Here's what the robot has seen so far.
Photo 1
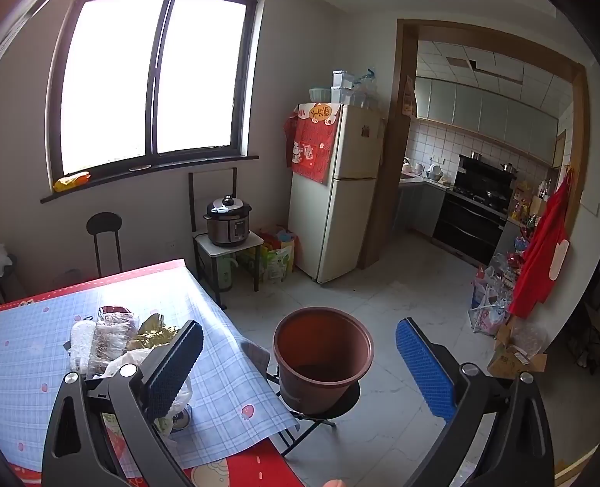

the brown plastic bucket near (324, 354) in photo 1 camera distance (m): 0.69
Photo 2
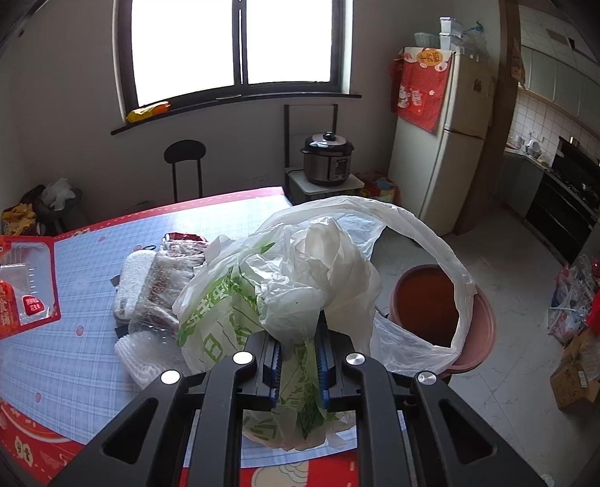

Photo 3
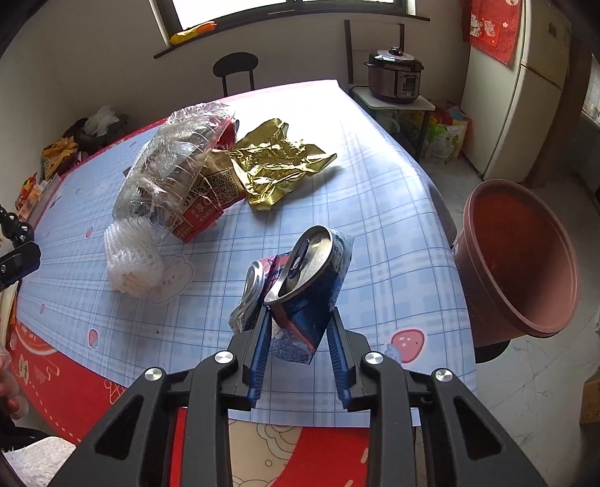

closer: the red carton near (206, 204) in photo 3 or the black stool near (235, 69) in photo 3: red carton
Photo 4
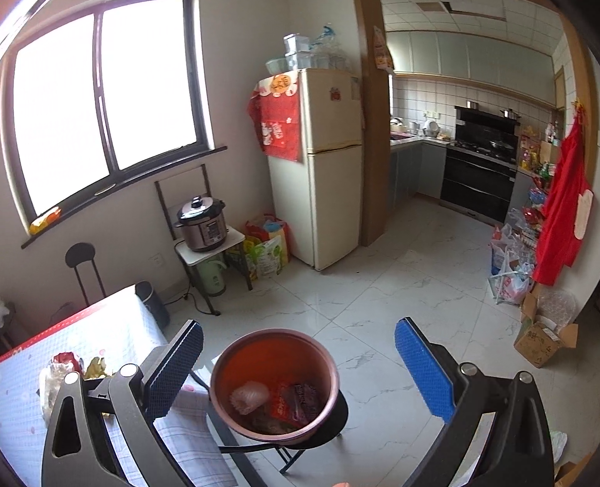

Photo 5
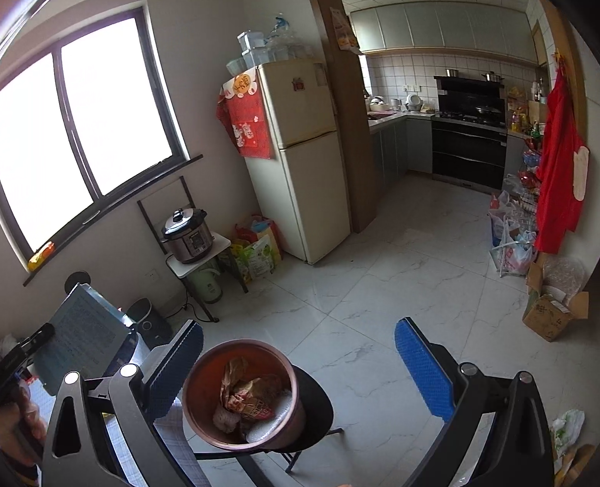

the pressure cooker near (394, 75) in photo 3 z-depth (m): 0.83
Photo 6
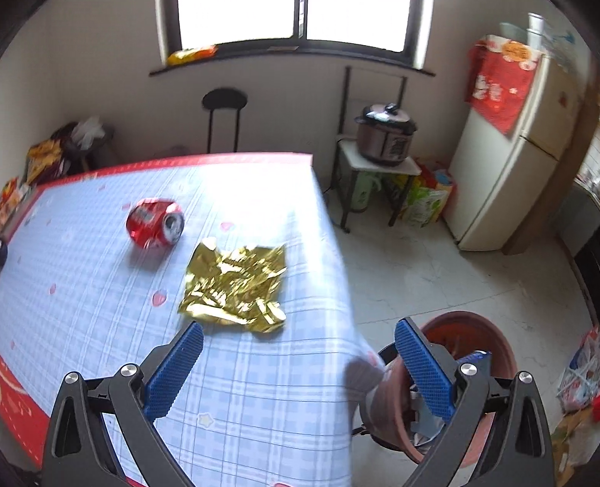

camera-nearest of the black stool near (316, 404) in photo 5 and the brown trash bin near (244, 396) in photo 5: brown trash bin
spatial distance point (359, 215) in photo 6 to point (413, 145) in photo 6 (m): 0.63
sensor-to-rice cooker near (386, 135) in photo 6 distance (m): 0.93
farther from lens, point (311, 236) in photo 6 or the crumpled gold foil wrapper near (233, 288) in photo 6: point (311, 236) in photo 6
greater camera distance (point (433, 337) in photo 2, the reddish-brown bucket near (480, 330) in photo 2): point (433, 337) in photo 2
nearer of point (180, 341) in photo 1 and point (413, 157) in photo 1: point (180, 341) in photo 1
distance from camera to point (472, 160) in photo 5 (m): 1.99
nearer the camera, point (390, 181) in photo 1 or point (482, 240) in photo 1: point (390, 181) in photo 1
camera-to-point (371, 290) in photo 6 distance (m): 1.12
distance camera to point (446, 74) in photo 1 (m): 2.01
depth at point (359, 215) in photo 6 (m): 1.45
